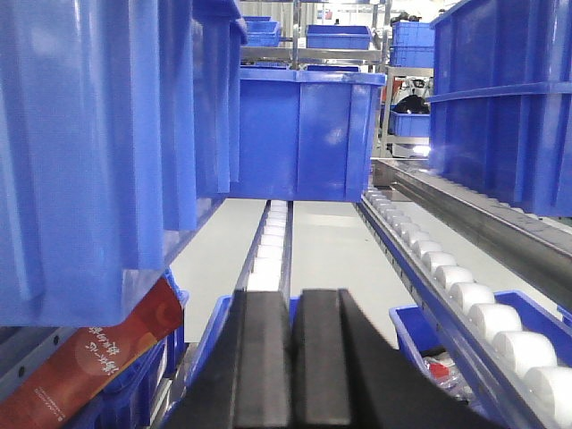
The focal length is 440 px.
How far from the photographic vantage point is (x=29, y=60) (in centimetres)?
16.1

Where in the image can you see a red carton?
(81, 365)

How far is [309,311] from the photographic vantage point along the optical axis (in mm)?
99

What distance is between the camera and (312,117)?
597 millimetres

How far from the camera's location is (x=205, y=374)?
79 millimetres

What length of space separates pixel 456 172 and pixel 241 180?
433 mm

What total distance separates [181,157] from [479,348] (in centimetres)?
23.5

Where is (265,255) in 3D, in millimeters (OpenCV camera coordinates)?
(-19, 53, 423)

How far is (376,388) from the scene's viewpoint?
72 millimetres

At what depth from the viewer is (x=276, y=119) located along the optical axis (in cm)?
59.7

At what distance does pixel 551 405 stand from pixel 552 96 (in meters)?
0.440

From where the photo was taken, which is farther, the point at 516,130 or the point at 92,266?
the point at 516,130

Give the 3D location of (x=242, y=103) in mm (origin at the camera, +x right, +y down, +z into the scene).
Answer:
(-58, -129, 590)

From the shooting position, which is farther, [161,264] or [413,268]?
[413,268]

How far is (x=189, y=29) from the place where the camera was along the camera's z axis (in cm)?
26.6

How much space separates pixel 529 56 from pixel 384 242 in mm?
311

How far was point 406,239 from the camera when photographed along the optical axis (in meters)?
0.516

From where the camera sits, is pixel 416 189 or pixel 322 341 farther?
pixel 416 189
